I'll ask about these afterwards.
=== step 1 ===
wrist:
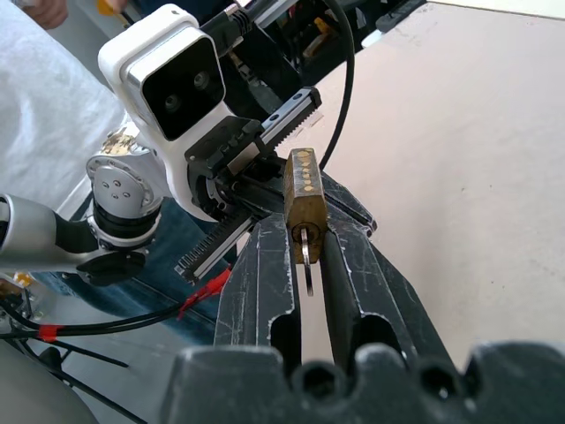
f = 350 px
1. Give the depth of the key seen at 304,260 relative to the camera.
From the viewpoint of this photo, the key seen at 304,260 is 0.094 metres away.
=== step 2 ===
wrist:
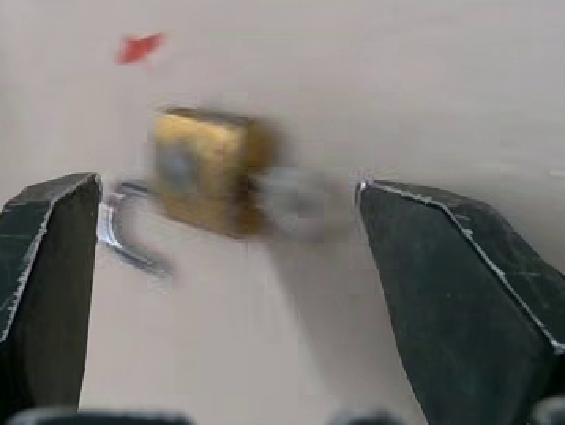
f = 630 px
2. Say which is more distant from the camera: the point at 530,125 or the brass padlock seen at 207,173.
Of the point at 530,125 and the brass padlock seen at 207,173, the one sitting further away is the brass padlock seen at 207,173.
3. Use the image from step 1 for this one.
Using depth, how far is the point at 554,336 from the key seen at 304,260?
The distance of the point at 554,336 from the key seen at 304,260 is about 0.157 metres.
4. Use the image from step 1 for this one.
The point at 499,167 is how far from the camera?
The point at 499,167 appears at a camera distance of 0.252 metres.
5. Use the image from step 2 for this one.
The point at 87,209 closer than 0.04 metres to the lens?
no
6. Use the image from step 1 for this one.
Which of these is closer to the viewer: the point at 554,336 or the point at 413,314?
Between the point at 554,336 and the point at 413,314, the one that comes first in depth is the point at 413,314.
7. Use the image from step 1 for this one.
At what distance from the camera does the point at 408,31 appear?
The camera depth at the point at 408,31 is 0.507 metres.
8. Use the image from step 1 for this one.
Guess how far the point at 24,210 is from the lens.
From where the picture was taken, the point at 24,210 is about 0.285 metres away.
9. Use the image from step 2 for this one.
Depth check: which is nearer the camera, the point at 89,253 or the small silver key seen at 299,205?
The point at 89,253 and the small silver key seen at 299,205 differ in depth, and the closer of them is the point at 89,253.
